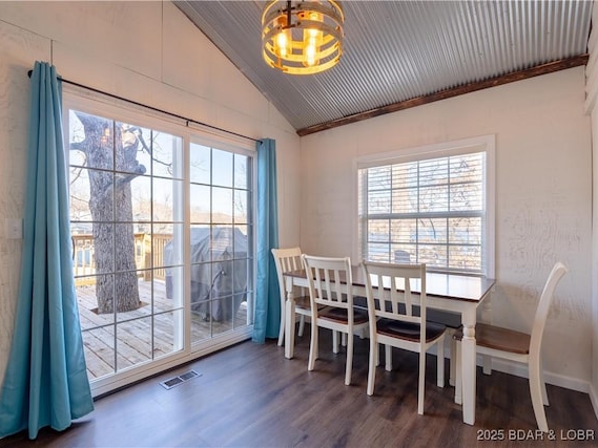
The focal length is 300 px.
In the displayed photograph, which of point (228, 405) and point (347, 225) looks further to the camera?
point (347, 225)

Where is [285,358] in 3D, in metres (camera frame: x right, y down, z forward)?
(-0.13, 1.25, 2.79)

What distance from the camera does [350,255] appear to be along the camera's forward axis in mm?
3547

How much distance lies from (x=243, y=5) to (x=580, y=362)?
380cm

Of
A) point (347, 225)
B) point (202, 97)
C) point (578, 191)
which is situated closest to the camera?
point (578, 191)

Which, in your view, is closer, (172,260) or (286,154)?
(172,260)

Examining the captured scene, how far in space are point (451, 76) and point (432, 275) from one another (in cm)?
179

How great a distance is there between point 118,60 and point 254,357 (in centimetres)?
272

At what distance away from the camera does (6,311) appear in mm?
1717

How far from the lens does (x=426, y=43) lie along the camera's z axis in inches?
96.4

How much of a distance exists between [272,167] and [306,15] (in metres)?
1.89

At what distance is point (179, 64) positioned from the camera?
263cm

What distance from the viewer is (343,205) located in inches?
143

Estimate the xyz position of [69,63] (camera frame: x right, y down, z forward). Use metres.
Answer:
(-1.54, -1.08, 1.97)

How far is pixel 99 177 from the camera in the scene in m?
2.19

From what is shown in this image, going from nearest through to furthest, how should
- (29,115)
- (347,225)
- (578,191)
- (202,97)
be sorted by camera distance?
(29,115) → (578,191) → (202,97) → (347,225)

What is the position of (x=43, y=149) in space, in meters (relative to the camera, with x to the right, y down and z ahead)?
(-1.51, -0.44, 1.73)

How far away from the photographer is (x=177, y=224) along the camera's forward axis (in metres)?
2.65

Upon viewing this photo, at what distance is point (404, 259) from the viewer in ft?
10.5

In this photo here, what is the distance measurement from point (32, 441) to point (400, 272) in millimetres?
2410

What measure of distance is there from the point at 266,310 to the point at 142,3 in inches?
116

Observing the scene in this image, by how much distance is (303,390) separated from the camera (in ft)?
7.35

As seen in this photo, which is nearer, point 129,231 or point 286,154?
point 129,231
